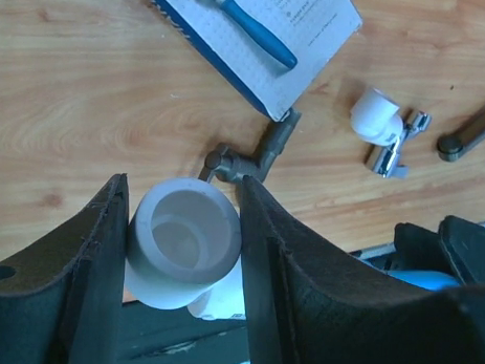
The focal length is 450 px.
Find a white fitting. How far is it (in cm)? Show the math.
Pixel: (183, 238)
Endpoints: (182, 178), (182, 306)
Apparent size = 306 − 178 = 128 px
Real size ≈ 3.8 cm
Depth = focal length × real size / apparent size = 450 × 3.8 / 128 = 13.4 cm
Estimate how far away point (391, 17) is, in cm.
44.0
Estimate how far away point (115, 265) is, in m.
0.105
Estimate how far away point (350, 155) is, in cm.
48.3
